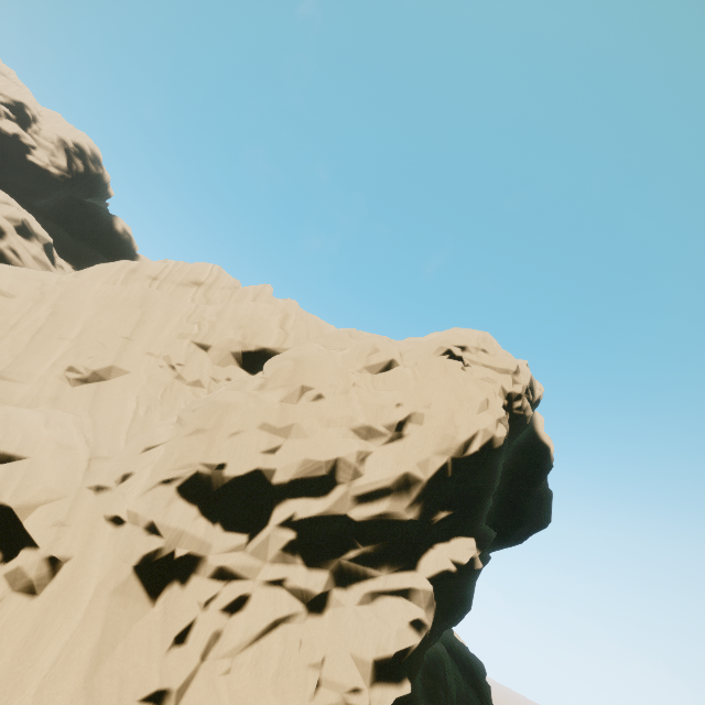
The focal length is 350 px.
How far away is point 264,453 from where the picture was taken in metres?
11.7

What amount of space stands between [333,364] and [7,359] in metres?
13.6

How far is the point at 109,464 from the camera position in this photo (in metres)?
11.8

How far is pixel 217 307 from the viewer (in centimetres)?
2352

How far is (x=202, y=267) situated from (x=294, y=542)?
25.7 meters

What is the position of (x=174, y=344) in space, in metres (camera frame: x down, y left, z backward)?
(-0.47, 10.13, -20.08)

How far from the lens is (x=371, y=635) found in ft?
33.4

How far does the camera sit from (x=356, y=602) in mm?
10922

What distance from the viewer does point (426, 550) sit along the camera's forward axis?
38.8 ft

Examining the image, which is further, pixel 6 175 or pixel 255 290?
pixel 6 175

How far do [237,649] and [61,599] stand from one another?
462 cm

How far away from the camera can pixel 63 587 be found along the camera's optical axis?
8.79m

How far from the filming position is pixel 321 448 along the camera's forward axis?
1163 cm

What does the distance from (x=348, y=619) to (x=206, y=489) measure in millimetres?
5829

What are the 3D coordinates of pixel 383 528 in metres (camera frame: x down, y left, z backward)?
(5.76, -1.03, -11.56)

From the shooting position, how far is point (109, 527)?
1031cm

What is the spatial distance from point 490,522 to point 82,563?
16530mm

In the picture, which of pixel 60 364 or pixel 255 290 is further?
pixel 255 290

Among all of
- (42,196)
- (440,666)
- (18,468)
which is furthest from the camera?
(42,196)

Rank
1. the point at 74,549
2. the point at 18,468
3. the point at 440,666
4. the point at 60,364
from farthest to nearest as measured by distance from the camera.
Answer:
1. the point at 440,666
2. the point at 60,364
3. the point at 18,468
4. the point at 74,549

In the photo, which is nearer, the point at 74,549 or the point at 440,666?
the point at 74,549

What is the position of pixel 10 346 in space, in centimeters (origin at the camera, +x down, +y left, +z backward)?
(-27, 1502, -1548)

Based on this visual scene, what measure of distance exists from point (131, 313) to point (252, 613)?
59.5 feet
